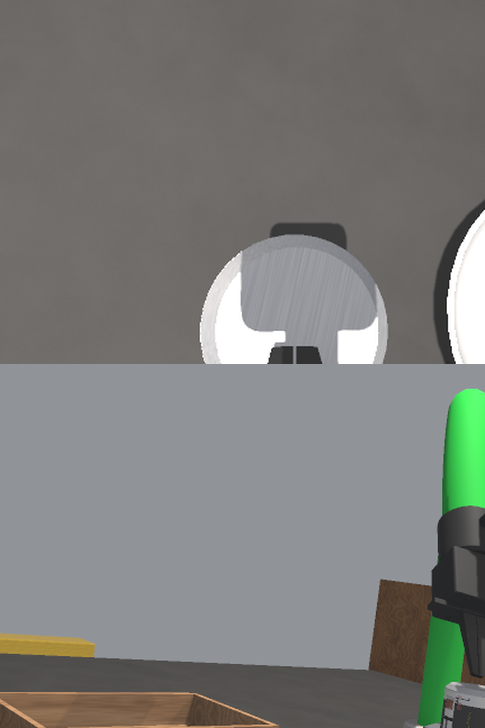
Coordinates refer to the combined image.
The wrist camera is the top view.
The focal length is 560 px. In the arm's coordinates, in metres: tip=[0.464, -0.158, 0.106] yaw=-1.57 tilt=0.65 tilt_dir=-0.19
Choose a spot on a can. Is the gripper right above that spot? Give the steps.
Can: at (293, 312)
Where the gripper would land if lowered vertically: (289, 349)
Error right in the picture ≈ 0.001 m
Error up in the picture ≈ 0.009 m
Picture right, in the arm's axes = (cos(yaw), sin(yaw)) = (cos(-1.57), sin(-1.57)) = (0.001, -1.000)
Picture up, in the arm's axes = (-sin(yaw), cos(yaw)) = (1.000, 0.001)
Move = error right * picture right + error up * picture up = 0.001 * (0.001, -1.000) + 0.009 * (1.000, 0.001) = (0.009, -0.001) m
New position = tip + move = (0.464, -0.158) + (0.009, -0.001) = (0.473, -0.159) m
Distance to move = sqrt(0.009^2 + (-0.001)^2) = 0.009 m
Lined up (within 0.02 m)? 0.009 < 0.02, so yes
